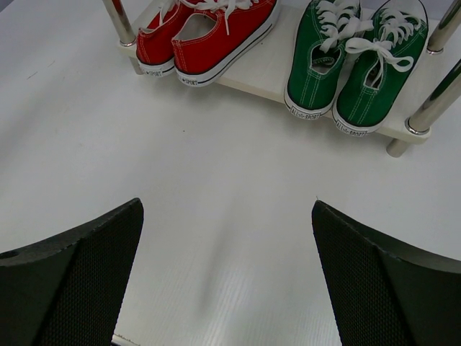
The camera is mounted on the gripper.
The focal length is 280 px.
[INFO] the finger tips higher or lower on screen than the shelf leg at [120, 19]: lower
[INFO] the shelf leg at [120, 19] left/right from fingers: left by 16.9 centimetres
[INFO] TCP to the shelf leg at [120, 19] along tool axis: 37.1 centimetres
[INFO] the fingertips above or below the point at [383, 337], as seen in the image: above
